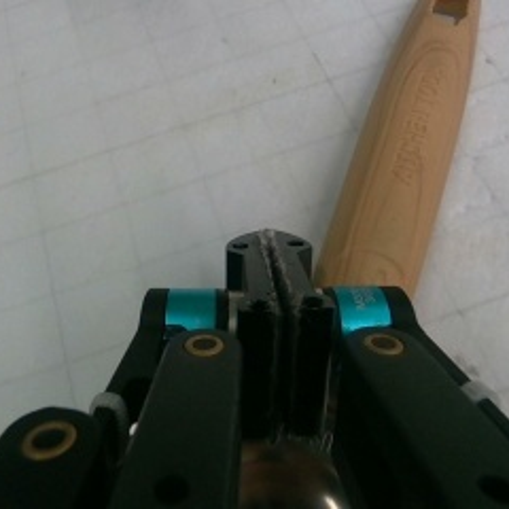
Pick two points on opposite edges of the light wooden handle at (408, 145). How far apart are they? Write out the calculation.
Physical span: about 2.1 cm
Edges: (364, 132), (449, 157)
Apparent span = sqrt((449 - 364)^2 + (157 - 132)^2) = 89 px
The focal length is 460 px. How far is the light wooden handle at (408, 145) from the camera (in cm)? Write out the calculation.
Depth = focal length * physical span / apparent span = 460 * 2.1 / 89 = 10.9 cm
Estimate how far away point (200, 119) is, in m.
0.142
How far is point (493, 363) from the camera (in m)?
0.105
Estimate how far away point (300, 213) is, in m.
0.126
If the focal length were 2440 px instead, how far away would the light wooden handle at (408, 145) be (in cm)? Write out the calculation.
Depth = focal length * physical span / apparent span = 2440 * 2.1 / 89 = 57.6 cm
